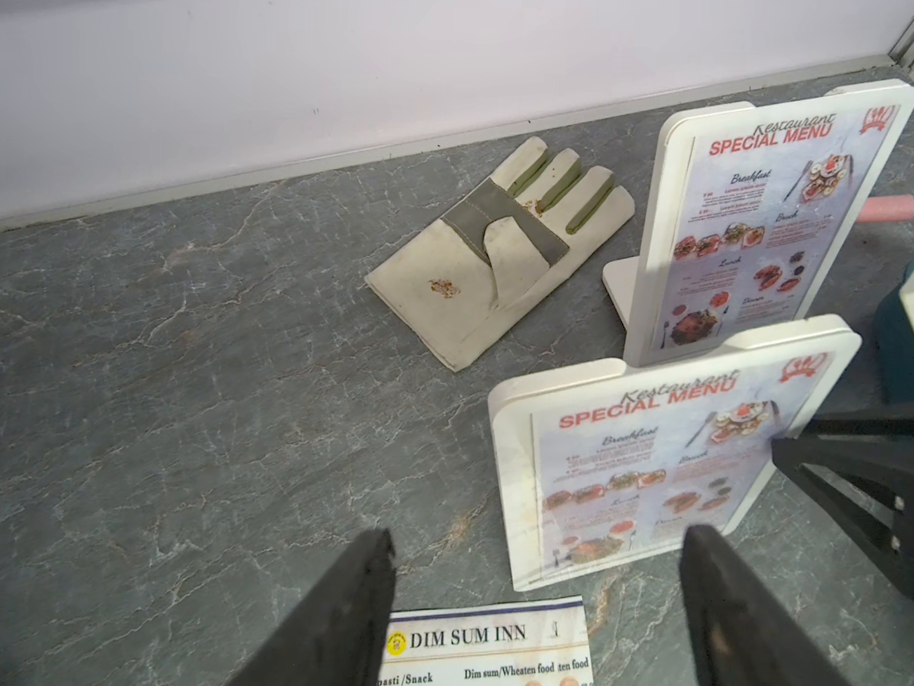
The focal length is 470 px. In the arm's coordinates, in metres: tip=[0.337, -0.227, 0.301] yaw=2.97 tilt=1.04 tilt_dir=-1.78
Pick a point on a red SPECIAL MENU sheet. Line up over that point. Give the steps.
Red SPECIAL MENU sheet: at (642, 457)
Spot straight below the gripper: (503, 594)
Offset right in the picture: about 0.068 m
Offset up in the picture: about 0.053 m
Picture right, in the arm's axes = (cos(yaw), sin(yaw)) = (cos(2.97), sin(2.97)) = (-0.985, 0.171)
Picture up, in the arm's axes = (-sin(yaw), cos(yaw)) = (-0.171, -0.985)
Move = offset right * picture right + offset up * picture up = 0.068 * (-0.985, 0.171) + 0.053 * (-0.171, -0.985) = (-0.076, -0.041) m
New position = tip + move = (0.337, -0.227) + (-0.076, -0.041) = (0.261, -0.268) m
Length of the move = sqrt((-0.076)^2 + (-0.041)^2) = 0.086 m
Lined up already (within 0.02 m)? 0.086 >= 0.02, so no
